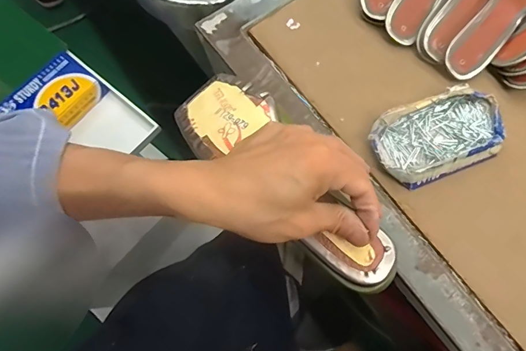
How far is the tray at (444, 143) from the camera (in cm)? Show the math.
Opposite edges: (376, 160), (499, 109)
Physical size ≈ 13.4 cm
Size in pixels = √((499 − 376)² + (160 − 109)²) = 133 px
Focal length ≈ 390 px
Depth = focal length × physical size / size in pixels = 390 × 13.4 / 133 = 39.3 cm
